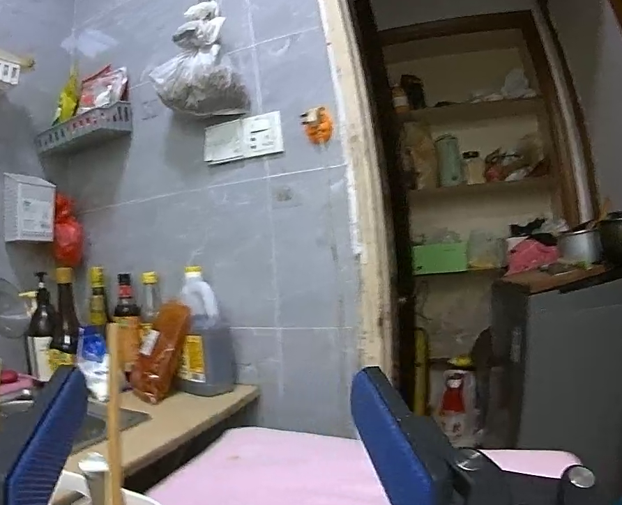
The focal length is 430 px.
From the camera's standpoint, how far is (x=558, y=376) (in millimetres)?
968

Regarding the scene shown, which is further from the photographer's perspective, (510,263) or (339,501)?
(510,263)

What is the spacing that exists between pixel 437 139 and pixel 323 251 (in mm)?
1446

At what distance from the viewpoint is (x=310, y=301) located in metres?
0.812

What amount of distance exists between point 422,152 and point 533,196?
1.941ft

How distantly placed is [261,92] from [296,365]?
1.814 ft

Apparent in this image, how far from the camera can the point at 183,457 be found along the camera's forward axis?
583mm

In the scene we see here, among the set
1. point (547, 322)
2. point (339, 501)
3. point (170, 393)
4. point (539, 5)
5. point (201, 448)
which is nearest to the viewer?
point (339, 501)

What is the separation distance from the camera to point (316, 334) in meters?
0.808

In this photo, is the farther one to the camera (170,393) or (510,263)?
(510,263)

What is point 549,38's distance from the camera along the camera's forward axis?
1.626m

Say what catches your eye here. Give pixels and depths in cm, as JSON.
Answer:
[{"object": "metal utensil", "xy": [96, 482], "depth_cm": 20.6}, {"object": "chopstick", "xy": [115, 419], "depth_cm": 22.1}, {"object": "doorway", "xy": [497, 210], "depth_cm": 192.1}]

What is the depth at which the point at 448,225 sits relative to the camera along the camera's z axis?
2001 mm

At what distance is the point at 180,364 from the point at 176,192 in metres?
0.374

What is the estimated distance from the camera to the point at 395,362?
2.834 feet

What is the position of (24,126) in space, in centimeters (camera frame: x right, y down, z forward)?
(-70.6, -33.0, 87.3)

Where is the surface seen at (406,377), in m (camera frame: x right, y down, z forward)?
(0.362, 0.447, 1.506)

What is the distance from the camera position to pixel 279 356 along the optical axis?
82.8cm
